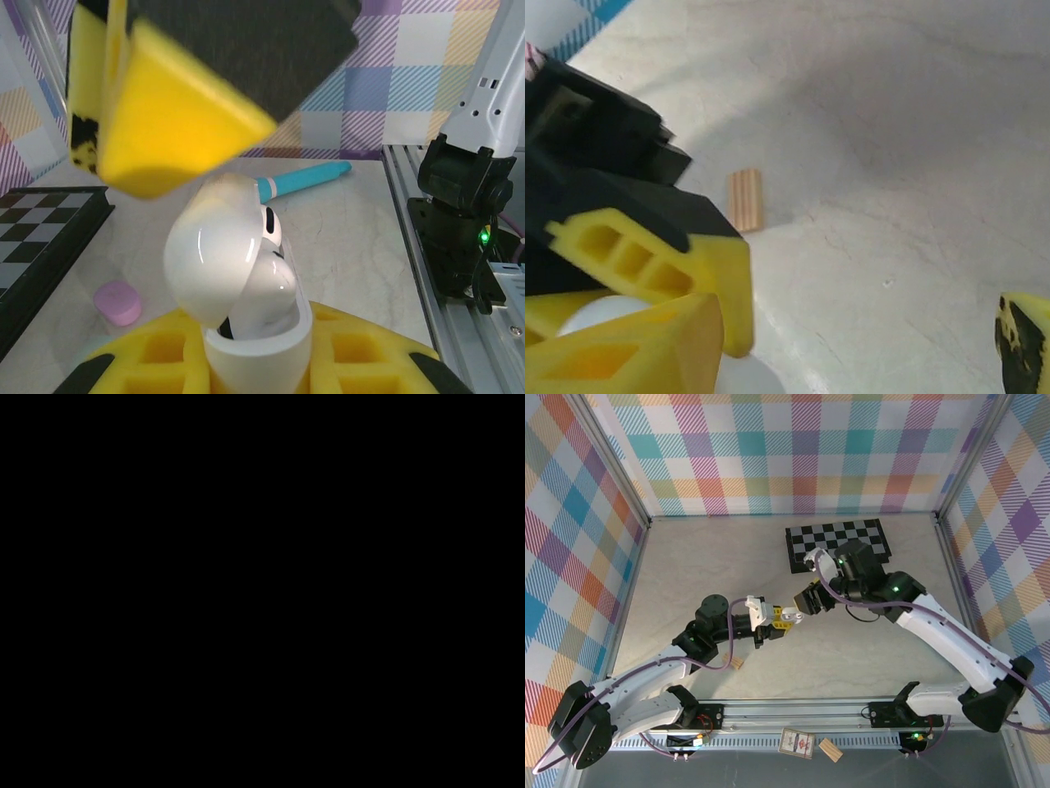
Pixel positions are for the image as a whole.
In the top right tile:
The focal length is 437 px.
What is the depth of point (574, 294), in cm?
13.6
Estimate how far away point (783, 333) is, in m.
0.37
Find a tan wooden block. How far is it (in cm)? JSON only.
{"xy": [746, 198], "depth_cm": 41.0}
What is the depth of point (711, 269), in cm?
12.5
